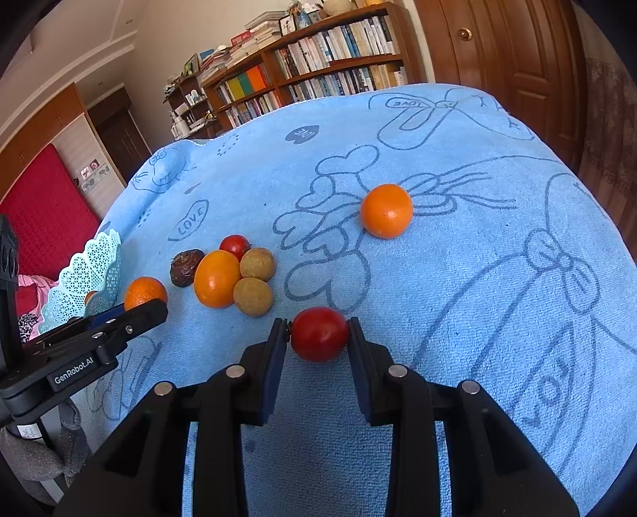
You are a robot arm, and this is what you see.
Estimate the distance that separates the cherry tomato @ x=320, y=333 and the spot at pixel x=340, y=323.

1.1 cm

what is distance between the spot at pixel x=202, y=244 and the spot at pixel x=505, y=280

27.8 cm

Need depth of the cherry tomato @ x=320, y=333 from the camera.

10.6 cm

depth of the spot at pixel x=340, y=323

11.0 cm

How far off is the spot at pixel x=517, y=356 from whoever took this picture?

8.7 cm

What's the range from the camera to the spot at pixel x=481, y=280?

12.4 cm

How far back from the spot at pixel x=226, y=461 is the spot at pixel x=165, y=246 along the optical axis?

24.0 cm

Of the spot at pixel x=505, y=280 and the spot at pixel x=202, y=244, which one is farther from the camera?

the spot at pixel x=202, y=244

